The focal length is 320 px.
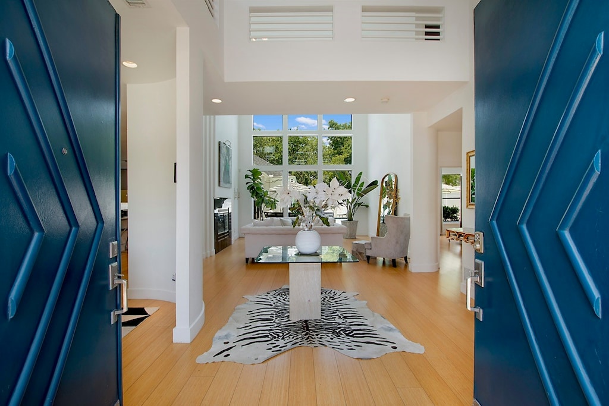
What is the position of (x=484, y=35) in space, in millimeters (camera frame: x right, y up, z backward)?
(768, 714, -1385)

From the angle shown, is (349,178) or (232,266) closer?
(232,266)

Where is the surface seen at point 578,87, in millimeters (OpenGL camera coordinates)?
(689, 290, -815)

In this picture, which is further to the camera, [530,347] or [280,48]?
[280,48]

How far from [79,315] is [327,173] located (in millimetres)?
10682

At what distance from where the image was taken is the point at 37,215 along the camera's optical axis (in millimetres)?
932

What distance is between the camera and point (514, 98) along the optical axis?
3.73 feet

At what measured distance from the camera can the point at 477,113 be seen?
1467 millimetres

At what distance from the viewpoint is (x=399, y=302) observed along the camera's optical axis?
3.85 m

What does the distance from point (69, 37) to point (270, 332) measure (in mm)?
2578

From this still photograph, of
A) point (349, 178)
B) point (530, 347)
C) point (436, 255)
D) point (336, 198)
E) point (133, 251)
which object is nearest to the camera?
point (530, 347)

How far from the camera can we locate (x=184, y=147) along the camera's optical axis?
2818mm

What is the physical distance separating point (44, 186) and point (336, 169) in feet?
35.6

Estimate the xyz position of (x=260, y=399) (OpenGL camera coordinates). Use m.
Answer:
(-0.27, -1.19, -1.96)

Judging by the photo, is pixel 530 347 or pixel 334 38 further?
pixel 334 38

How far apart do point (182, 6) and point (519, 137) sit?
263cm

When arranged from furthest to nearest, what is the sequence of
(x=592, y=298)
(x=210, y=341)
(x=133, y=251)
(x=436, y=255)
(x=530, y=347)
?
(x=436, y=255) → (x=133, y=251) → (x=210, y=341) → (x=530, y=347) → (x=592, y=298)

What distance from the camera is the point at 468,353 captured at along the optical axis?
8.46 feet

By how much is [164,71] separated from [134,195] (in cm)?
156

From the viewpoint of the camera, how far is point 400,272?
215 inches

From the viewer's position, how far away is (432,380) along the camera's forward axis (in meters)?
2.19

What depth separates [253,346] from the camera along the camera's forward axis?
267cm

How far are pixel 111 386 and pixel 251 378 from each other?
3.26 ft
